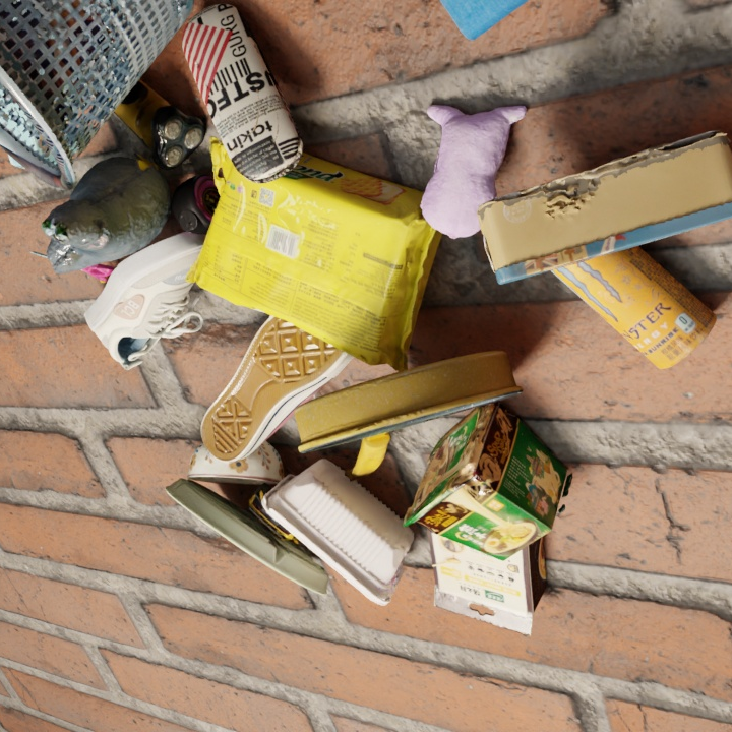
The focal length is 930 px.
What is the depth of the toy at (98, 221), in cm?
92.4
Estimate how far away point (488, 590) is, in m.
0.957
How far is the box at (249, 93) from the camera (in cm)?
79.9
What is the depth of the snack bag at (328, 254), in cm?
84.5
